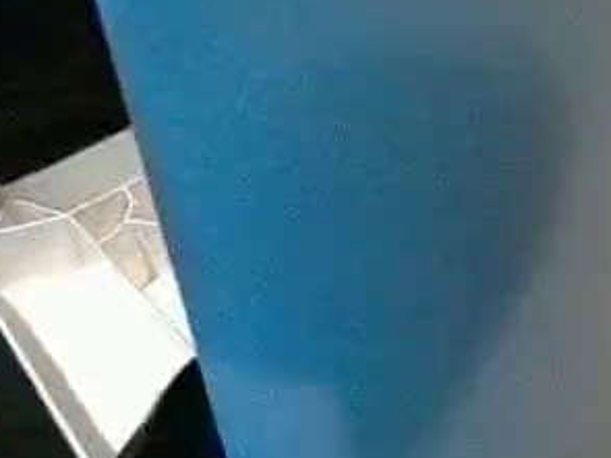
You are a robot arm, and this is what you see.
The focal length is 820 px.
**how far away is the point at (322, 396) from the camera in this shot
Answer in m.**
0.060 meters

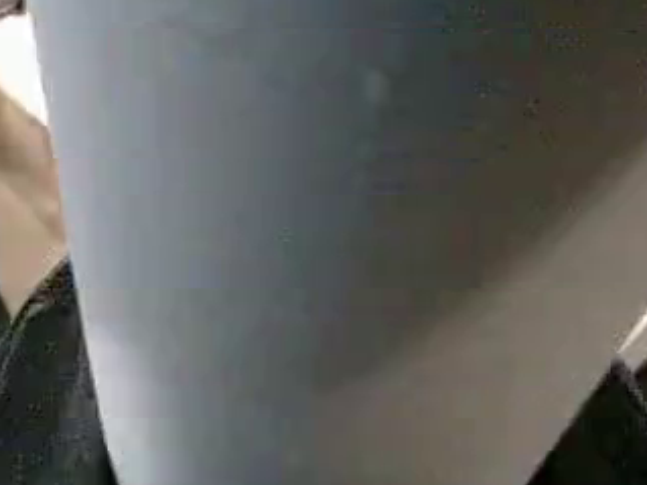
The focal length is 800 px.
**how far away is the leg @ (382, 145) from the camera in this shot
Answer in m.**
0.046 meters

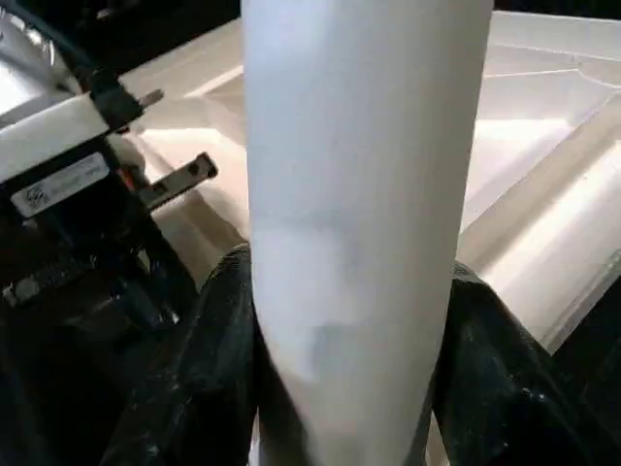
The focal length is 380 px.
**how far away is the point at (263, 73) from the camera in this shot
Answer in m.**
0.062 meters

